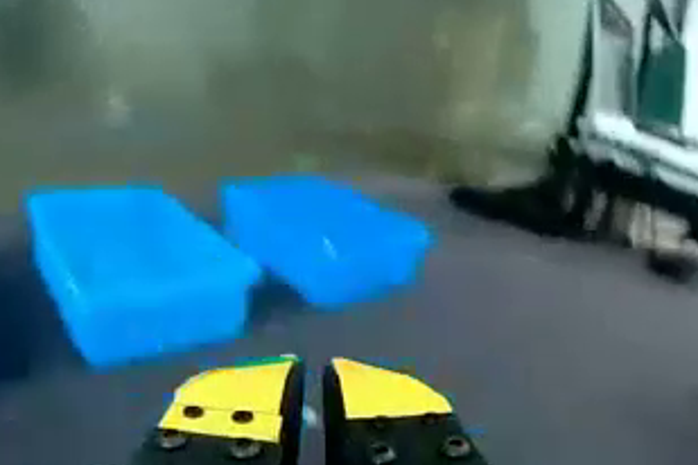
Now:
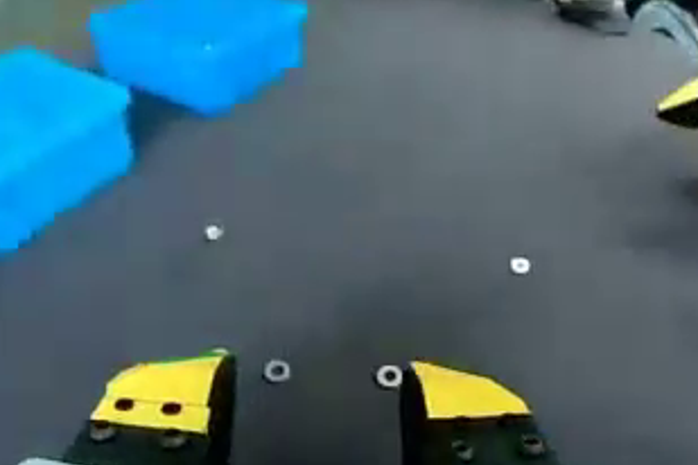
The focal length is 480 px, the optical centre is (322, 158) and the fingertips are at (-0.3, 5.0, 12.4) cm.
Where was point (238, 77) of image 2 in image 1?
[353, 279]
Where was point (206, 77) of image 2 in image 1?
[324, 271]
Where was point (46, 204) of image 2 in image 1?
[152, 341]
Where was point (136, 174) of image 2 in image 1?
[244, 345]
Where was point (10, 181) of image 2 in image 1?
[122, 307]
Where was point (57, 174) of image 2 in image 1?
[170, 319]
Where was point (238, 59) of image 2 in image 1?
[356, 261]
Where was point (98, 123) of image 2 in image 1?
[221, 286]
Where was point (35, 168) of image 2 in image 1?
[150, 305]
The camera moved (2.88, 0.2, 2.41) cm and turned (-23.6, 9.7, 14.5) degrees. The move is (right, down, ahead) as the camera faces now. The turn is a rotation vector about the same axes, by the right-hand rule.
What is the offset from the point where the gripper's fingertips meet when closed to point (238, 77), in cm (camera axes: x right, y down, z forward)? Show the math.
Match in image 1: (353, 279)
Lens distortion: too large to triangulate
Depth by eye ≈ 35.0 cm
Right of the camera ≈ -6.3 cm
Down from the camera ≈ -6.0 cm
From the fingertips = (right, down, depth) - fingertips = (-6.3, -6.0, 35.0) - (-0.3, 5.0, 12.4) = (-6.0, -11.0, 22.6) cm
Between the fingers? no
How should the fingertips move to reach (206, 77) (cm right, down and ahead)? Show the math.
Match in image 1: (324, 271)
Lens distortion: too large to triangulate
Depth by eye ≈ 32.5 cm
Right of the camera ≈ -8.1 cm
Down from the camera ≈ -5.6 cm
From the fingertips = (right, down, depth) - fingertips = (-8.1, -5.6, 32.5) - (-0.3, 5.0, 12.4) = (-7.8, -10.6, 20.1) cm
Between the fingers? no
